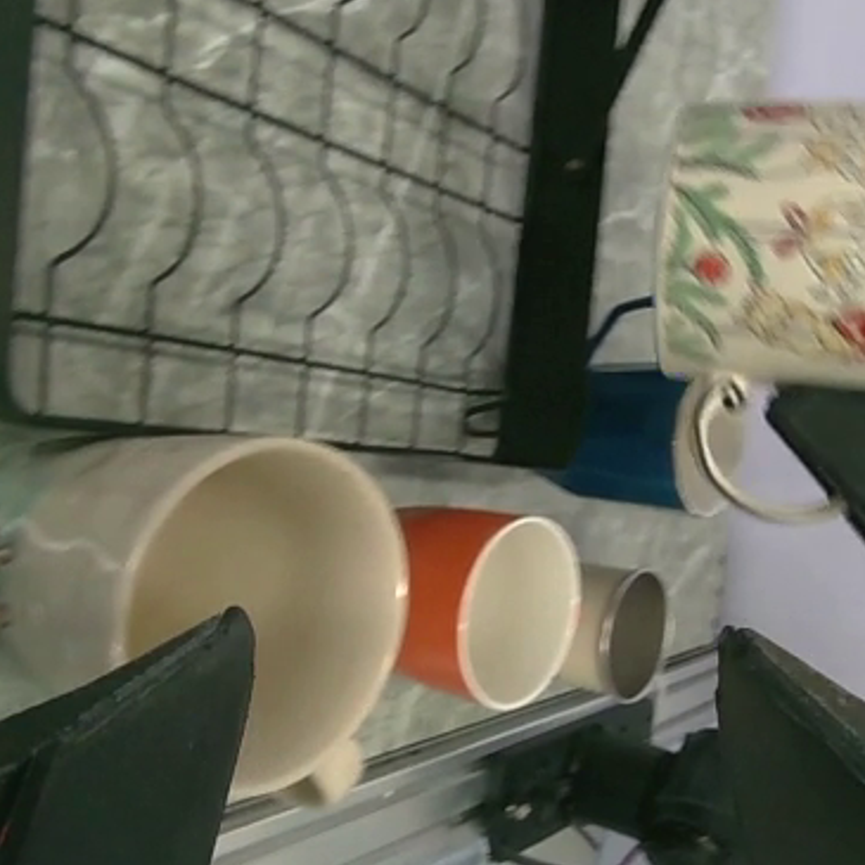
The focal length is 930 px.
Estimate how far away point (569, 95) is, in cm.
49.0
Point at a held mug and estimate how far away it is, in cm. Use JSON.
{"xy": [837, 245], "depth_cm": 29.8}
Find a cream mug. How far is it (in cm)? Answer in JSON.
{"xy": [228, 581], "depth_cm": 29.9}
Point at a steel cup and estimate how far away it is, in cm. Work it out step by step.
Pixel: (619, 631)
Endpoints: (603, 695), (631, 570)
Size in the image = √((631 - 603)² + (695 - 570)²) = 128 px
True size ≈ 7.0 cm
Depth = focal length · true size / size in the image = 930 · 7.0 / 128 = 50.9 cm
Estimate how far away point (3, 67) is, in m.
0.27
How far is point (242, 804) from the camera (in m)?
0.41
